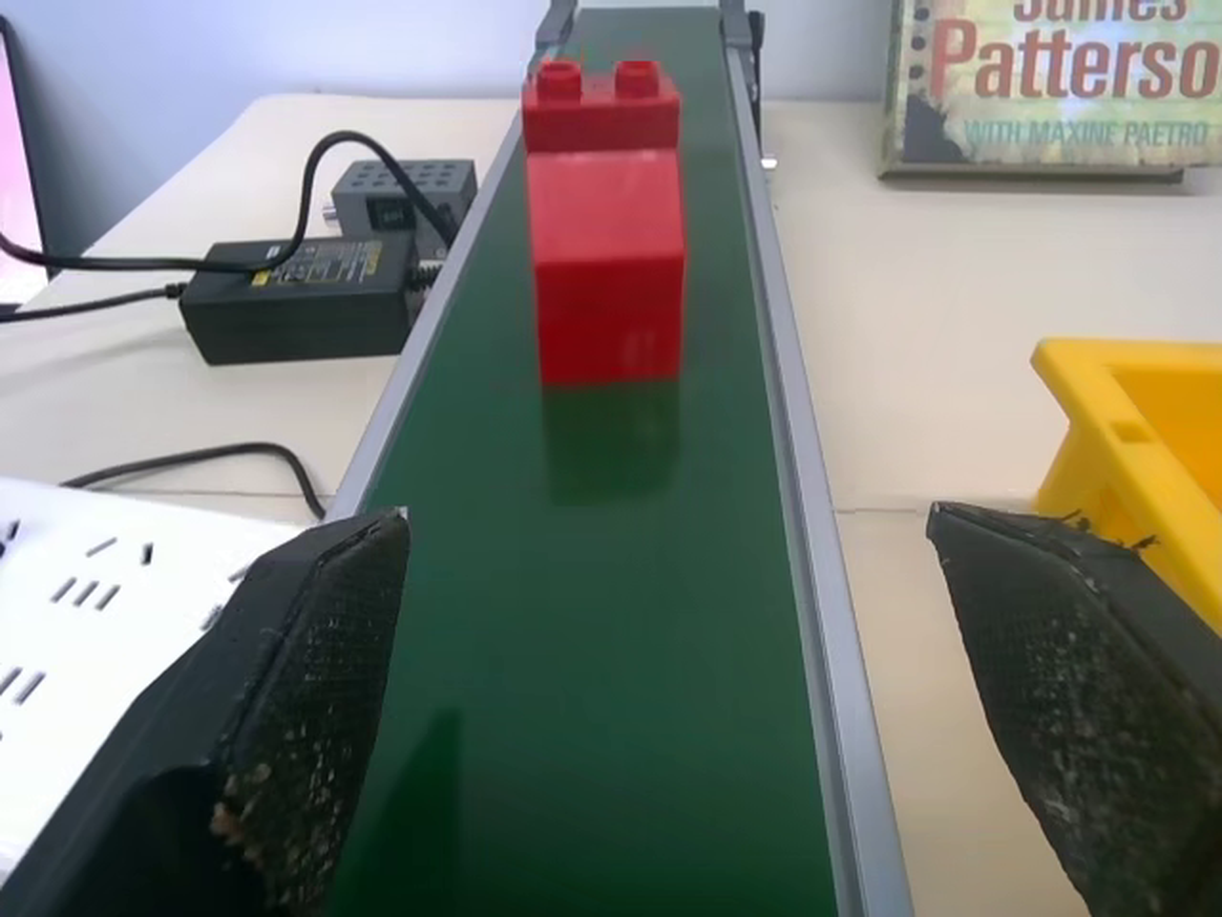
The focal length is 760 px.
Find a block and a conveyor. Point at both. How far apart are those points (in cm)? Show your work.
Block: at (602, 230), depth ≈ 15.6 cm
Conveyor: at (611, 631), depth ≈ 12.0 cm
Gap in the image plane ≈ 7.5 cm
Depth gap = 15.6 - 12.0 = 3.6 cm
Total distance = √(gap in the image plane² + depth gap²) = √(7.5² + 3.6²) = 8.3 cm
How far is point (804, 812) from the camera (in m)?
0.10
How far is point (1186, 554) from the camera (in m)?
0.12
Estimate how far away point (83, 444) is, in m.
0.28
